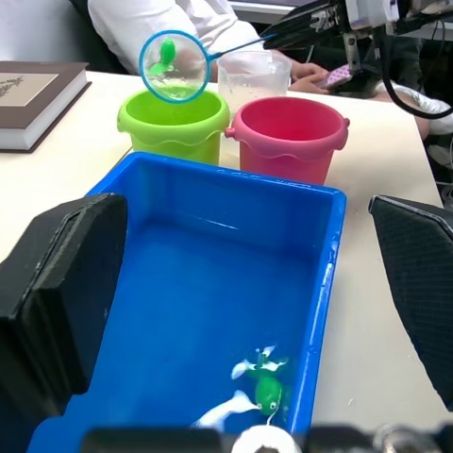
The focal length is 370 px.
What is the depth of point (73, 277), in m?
0.062
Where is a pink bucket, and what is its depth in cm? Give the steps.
Position in the image: (289, 143)
Endpoints: (231, 127), (342, 147)
Span in the image = sqrt((342 - 231)**2 + (147 - 127)**2) = 113 px
Real span ~ 10.6 cm
Distance from the camera = focal length * real span / span in the image = 370 * 10.6 / 113 = 34.7 cm
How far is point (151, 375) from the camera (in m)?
0.240
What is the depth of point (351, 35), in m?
0.325
